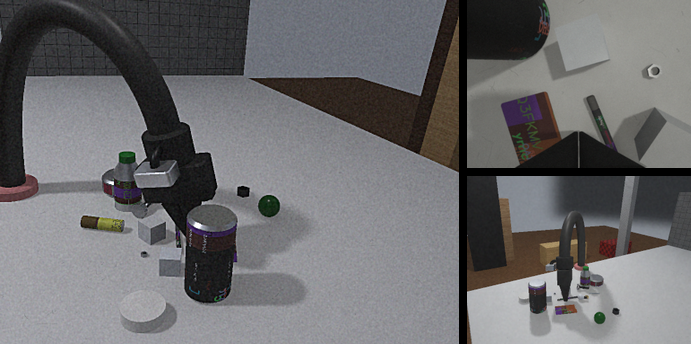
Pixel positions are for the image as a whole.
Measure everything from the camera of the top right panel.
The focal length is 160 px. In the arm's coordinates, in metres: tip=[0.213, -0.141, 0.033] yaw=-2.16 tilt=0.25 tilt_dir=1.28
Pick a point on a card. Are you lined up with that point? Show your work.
Card: at (531, 124)
Spot straight below the gripper: (580, 136)
Error right in the image ≈ -0.049 m
Error up in the image ≈ 0.007 m
Image right, in the arm's axes = (cos(yaw), sin(yaw)) = (cos(-2.16), sin(-2.16)) = (-0.556, -0.831)
Image up, in the arm's axes = (-sin(yaw), cos(yaw)) = (0.831, -0.556)
Move = error right × image right + error up × image up = -0.049 × (-0.556, -0.831) + 0.007 × (0.831, -0.556) = (0.033, 0.037) m
Target = tip + move = (0.213, -0.141) + (0.033, 0.037) = (0.246, -0.104) m
Distance to move = √(0.033² + 0.037²) = 0.050 m
Lined up (within 0.02 m)? 0.050 ≥ 0.02, so no
